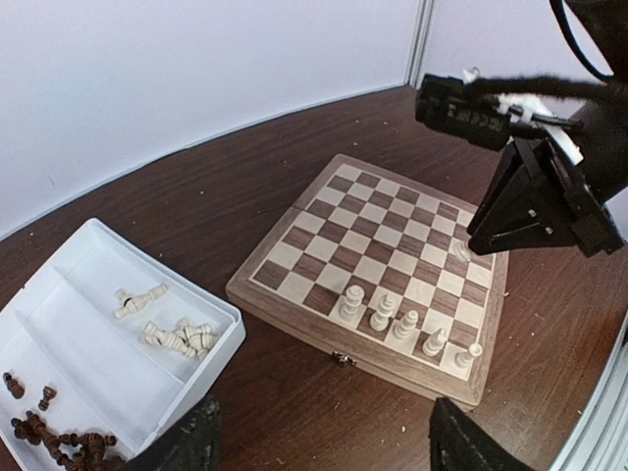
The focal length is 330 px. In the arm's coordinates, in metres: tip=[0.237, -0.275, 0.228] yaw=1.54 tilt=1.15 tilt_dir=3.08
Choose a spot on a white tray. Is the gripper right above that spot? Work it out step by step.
White tray: pixel (121, 387)
Going straight down, the gripper lands at: (308, 463)
Error right in the image ≈ -0.197 m
Error up in the image ≈ 0.050 m
Image right, in the arm's axes = (cos(yaw), sin(yaw)) = (cos(1.54), sin(1.54)) = (0.031, 1.000)
Image up, in the arm's axes = (-sin(yaw), cos(yaw)) = (-1.000, 0.031)
Move = error right × image right + error up × image up = -0.197 × (0.031, 1.000) + 0.050 × (-1.000, 0.031) = (-0.056, -0.195) m
Goal = tip + move = (0.237, -0.275) + (-0.056, -0.195) = (0.181, -0.470) m
Distance to move = √((-0.056)² + (-0.195)²) = 0.203 m
Lined up (within 0.02 m)? 0.203 ≥ 0.02, so no
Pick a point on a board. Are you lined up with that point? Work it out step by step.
Board: pixel (369, 228)
Going straight down, the gripper lands at: (308, 463)
Error right in the image ≈ 0.065 m
Error up in the image ≈ 0.266 m
Image right, in the arm's axes = (cos(yaw), sin(yaw)) = (cos(1.54), sin(1.54)) = (0.031, 1.000)
Image up, in the arm's axes = (-sin(yaw), cos(yaw)) = (-1.000, 0.031)
Move = error right × image right + error up × image up = 0.065 × (0.031, 1.000) + 0.266 × (-1.000, 0.031) = (-0.264, 0.073) m
Goal = tip + move = (0.237, -0.275) + (-0.264, 0.073) = (-0.027, -0.202) m
Distance to move = √((-0.264)² + 0.073²) = 0.274 m
Lined up (within 0.02 m)? 0.274 ≥ 0.02, so no
